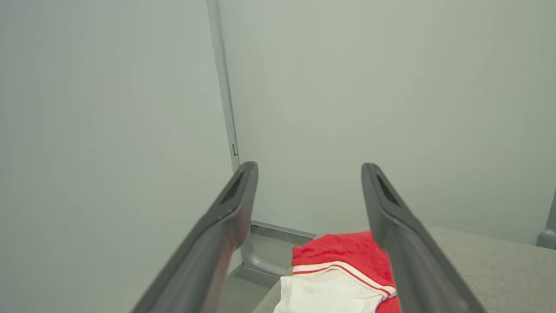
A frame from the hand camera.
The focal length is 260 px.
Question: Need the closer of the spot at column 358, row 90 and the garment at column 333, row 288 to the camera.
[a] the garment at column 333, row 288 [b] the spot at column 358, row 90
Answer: a

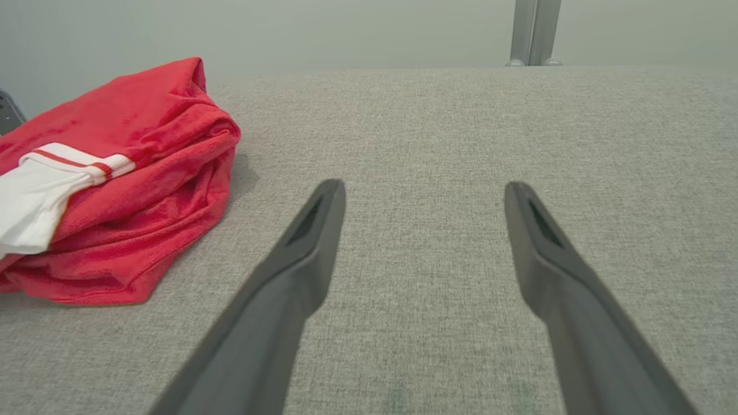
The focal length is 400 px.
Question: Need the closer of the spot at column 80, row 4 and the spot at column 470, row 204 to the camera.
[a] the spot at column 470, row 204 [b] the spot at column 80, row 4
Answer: a

